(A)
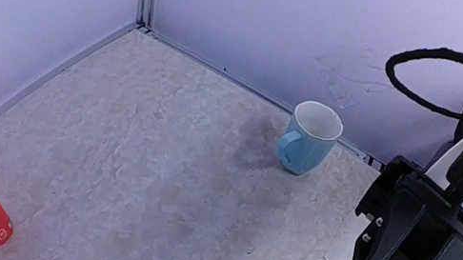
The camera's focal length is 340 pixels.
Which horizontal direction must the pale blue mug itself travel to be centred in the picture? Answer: left
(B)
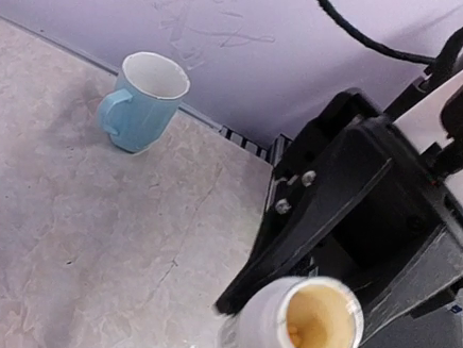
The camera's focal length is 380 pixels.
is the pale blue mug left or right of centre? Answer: left
